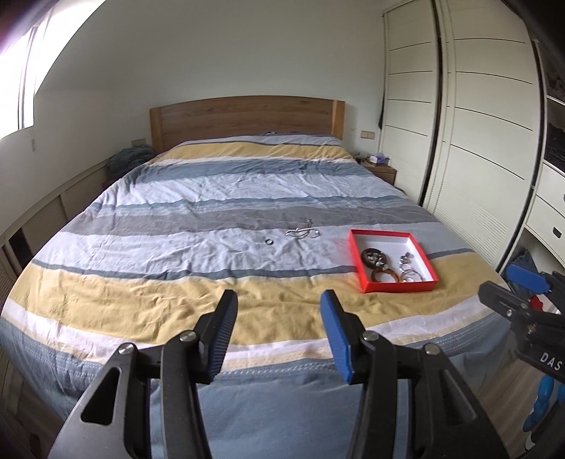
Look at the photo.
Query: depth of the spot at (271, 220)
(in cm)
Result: 70
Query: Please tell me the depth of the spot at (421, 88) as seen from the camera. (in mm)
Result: 1207
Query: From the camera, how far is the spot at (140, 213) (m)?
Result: 0.73
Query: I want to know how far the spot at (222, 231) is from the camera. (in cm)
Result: 63
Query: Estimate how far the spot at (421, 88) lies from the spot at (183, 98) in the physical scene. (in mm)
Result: 2117
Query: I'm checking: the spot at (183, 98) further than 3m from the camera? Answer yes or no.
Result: No
